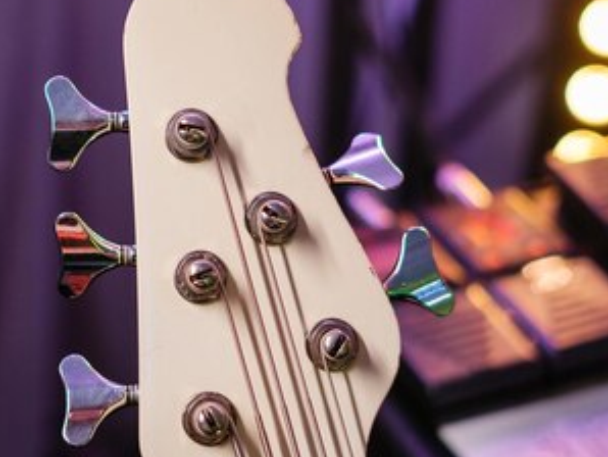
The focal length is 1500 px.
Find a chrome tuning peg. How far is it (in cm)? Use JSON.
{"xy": [76, 123], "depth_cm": 53.0}
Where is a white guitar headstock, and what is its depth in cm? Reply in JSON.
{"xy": [239, 262], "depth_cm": 54.8}
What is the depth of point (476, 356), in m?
0.66
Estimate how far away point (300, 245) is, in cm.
55.3
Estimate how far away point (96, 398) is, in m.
0.55
